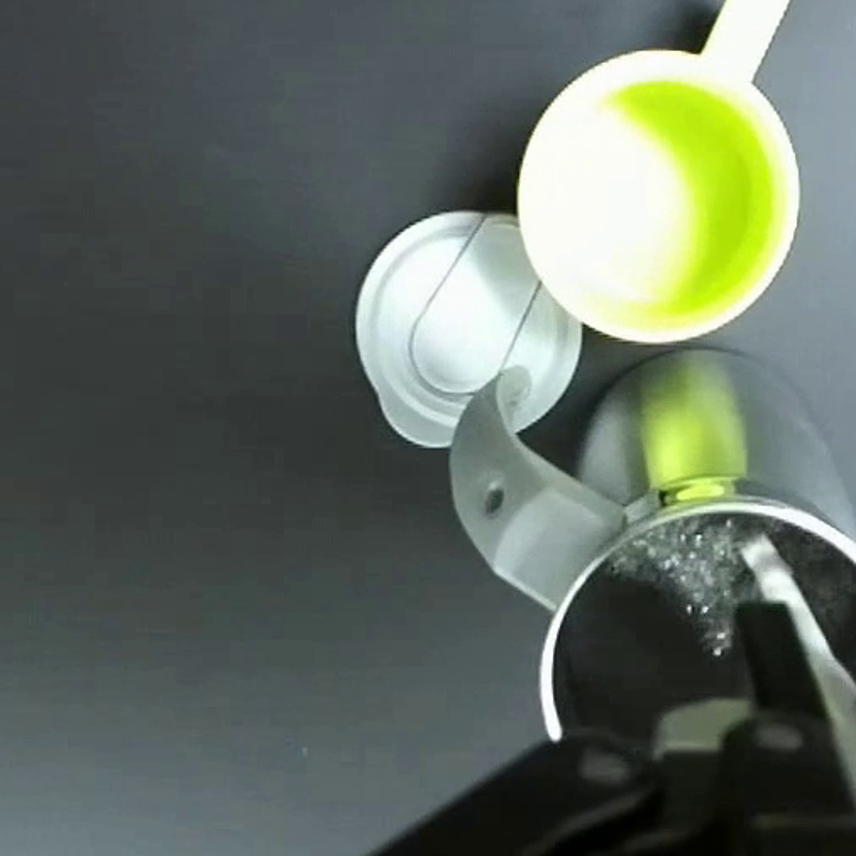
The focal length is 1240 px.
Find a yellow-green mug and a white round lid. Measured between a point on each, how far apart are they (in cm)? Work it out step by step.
Yellow-green mug: pixel (657, 170), depth ≈ 45.2 cm
White round lid: pixel (462, 318), depth ≈ 47.4 cm
Difference across the image ≈ 8.9 cm
Depth difference = 47.4 − 45.2 = 2.2 cm
Straight-line distance = √(difference across the image² + depth difference²) = √(8.9² + 2.2²) = 9.2 cm
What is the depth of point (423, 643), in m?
0.52
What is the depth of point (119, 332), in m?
0.49
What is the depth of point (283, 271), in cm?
48.0
